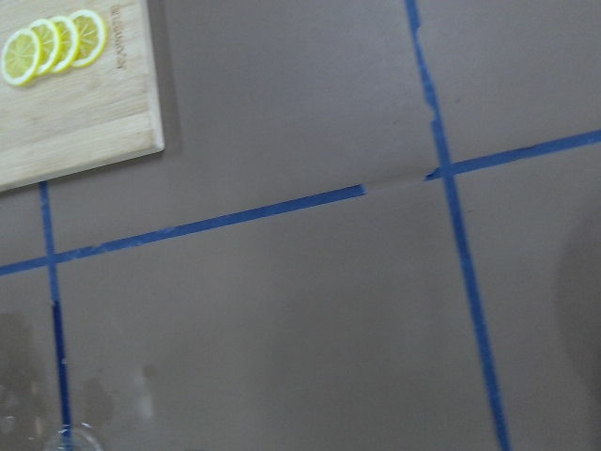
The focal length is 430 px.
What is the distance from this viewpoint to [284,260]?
397 millimetres

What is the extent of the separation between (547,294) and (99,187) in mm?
426

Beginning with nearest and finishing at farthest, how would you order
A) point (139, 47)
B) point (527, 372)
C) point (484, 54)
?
point (527, 372) < point (484, 54) < point (139, 47)

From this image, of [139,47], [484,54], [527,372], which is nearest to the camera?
[527,372]

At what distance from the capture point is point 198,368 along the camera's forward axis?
0.403 m

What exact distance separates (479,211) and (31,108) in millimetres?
452

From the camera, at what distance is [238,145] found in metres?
0.417

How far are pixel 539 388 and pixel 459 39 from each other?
300 millimetres

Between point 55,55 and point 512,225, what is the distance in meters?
0.462

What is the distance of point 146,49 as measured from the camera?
1.410ft

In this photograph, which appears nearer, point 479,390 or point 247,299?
point 479,390

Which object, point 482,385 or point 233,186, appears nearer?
point 482,385

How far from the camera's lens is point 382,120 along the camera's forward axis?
0.390m

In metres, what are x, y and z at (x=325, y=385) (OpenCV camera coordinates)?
(0.021, 0.141, 0.379)

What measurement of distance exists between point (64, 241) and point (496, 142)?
42.5cm

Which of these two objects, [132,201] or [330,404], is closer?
[330,404]

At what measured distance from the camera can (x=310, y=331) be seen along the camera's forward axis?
386mm

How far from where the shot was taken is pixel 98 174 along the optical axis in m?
0.445

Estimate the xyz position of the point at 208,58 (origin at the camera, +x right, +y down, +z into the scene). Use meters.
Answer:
(-0.093, -0.165, 0.432)

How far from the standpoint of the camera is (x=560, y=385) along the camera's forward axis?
1.119 feet

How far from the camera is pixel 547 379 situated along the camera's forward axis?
34.4 centimetres

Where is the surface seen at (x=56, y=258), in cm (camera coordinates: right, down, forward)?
(-25.1, 3.6, 44.5)

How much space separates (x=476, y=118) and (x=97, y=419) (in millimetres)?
448
